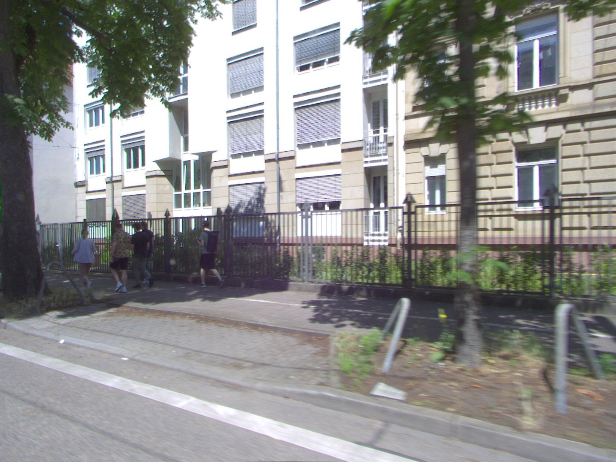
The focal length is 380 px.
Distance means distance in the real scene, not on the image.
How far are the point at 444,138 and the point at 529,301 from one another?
410 cm

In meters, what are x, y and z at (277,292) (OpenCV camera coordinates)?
(-0.77, 1.47, 9.43)

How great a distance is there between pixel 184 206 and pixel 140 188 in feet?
10.4

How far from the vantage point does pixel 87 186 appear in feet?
78.7

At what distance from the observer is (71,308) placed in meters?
7.68

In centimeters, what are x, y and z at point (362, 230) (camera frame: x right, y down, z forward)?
(213, -2, 1495)

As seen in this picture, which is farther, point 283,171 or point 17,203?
point 283,171

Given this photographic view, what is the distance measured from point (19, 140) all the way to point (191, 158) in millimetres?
12334

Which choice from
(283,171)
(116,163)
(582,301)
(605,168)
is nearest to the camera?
(582,301)

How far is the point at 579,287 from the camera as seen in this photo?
288 inches

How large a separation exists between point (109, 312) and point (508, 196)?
11873 millimetres

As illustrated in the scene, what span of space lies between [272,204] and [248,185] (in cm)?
162

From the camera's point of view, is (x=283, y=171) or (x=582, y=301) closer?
(x=582, y=301)

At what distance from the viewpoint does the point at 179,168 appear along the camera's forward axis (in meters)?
22.1

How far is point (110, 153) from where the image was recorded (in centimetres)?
2267

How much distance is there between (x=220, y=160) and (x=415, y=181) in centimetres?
942

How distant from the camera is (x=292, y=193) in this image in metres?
16.5

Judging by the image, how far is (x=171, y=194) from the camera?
20824 millimetres

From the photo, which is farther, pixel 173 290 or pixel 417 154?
pixel 417 154

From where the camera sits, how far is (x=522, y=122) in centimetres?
361

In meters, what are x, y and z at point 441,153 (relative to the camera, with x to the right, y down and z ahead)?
(4.68, -2.61, 13.62)

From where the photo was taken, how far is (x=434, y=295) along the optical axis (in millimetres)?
7880

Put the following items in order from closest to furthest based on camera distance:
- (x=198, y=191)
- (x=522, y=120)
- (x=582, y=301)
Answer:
(x=522, y=120) → (x=582, y=301) → (x=198, y=191)
